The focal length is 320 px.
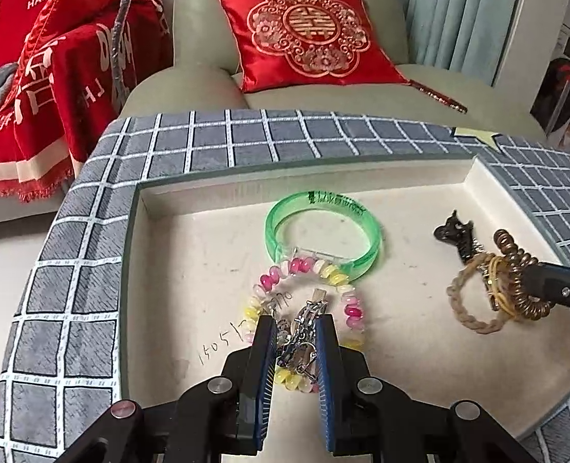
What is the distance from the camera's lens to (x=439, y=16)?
2.716ft

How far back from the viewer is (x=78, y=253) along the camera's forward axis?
0.633 ft

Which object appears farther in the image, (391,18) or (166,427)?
(391,18)

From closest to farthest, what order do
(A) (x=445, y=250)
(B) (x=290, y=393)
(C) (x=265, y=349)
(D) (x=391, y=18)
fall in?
(C) (x=265, y=349)
(B) (x=290, y=393)
(A) (x=445, y=250)
(D) (x=391, y=18)

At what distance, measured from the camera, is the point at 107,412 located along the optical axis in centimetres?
6.2

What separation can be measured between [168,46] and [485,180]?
1.243 meters

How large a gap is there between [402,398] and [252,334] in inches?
4.15

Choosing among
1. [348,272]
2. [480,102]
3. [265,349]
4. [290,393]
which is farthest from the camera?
[480,102]

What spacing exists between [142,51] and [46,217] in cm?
70.3

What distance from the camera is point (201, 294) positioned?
177mm

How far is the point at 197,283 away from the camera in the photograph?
0.598 feet

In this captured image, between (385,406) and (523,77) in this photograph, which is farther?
(523,77)

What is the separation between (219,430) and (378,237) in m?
0.159

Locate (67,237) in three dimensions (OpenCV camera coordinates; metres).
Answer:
(-0.165, 0.003, 0.199)

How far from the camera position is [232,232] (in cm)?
21.1

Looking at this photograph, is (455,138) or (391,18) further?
(391,18)

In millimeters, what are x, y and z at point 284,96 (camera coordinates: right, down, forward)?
(-3, -283, 623)

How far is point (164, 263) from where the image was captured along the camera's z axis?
0.191 metres

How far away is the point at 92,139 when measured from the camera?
23.85 inches

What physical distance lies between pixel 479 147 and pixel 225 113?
31.6 centimetres

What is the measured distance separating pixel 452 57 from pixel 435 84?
0.304 meters

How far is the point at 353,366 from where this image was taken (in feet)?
0.285

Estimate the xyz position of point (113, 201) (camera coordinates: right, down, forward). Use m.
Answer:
(-0.143, -0.025, 0.235)
